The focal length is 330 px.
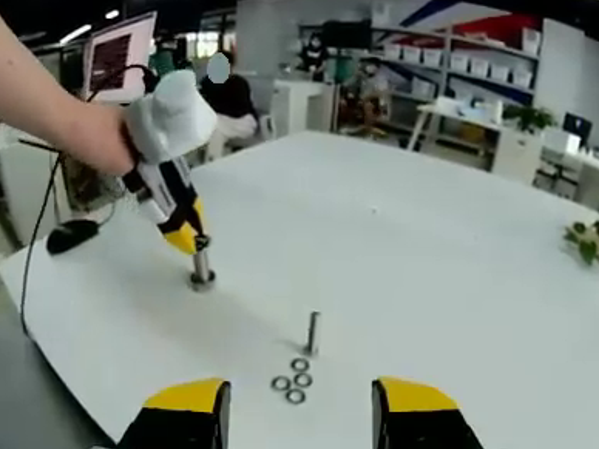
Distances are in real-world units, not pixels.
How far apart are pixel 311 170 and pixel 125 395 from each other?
28.05 inches

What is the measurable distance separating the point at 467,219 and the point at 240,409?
1.991 ft

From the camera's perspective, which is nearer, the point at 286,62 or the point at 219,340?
the point at 219,340

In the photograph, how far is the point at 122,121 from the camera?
0.275 metres

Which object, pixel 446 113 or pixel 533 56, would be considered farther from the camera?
pixel 533 56

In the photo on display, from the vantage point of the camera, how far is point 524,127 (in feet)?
8.576

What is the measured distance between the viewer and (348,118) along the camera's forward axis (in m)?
4.442

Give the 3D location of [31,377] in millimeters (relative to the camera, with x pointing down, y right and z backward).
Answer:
(168, -300, -243)

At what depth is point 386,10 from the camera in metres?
4.569

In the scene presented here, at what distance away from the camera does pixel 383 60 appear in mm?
4876

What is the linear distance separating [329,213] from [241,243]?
0.641 ft

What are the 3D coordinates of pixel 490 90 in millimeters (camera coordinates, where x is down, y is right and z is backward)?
(-2097, 2949, -4121)

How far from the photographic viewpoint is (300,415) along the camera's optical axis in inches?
10.35

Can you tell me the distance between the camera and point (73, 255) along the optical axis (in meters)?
0.458

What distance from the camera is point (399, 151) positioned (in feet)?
3.638

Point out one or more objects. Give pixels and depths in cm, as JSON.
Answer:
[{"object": "stud", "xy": [312, 332], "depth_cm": 31.5}, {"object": "washers", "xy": [289, 384], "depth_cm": 29.5}, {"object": "table", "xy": [467, 332], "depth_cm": 36.3}]

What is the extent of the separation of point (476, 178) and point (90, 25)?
5749 millimetres
